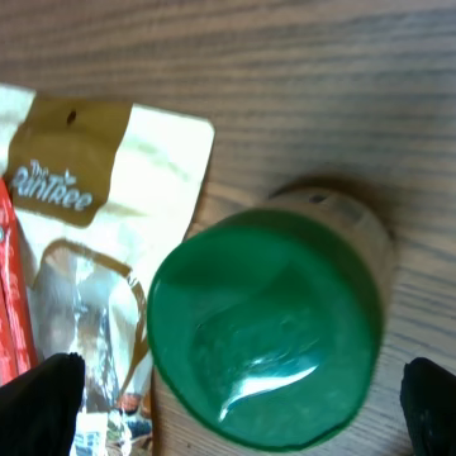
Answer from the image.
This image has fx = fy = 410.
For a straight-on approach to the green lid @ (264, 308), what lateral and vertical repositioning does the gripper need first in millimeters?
right 5 mm, then up 11 mm
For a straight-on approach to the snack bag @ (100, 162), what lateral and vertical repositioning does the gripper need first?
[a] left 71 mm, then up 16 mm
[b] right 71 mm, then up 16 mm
a
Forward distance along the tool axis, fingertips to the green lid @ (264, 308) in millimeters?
12 mm
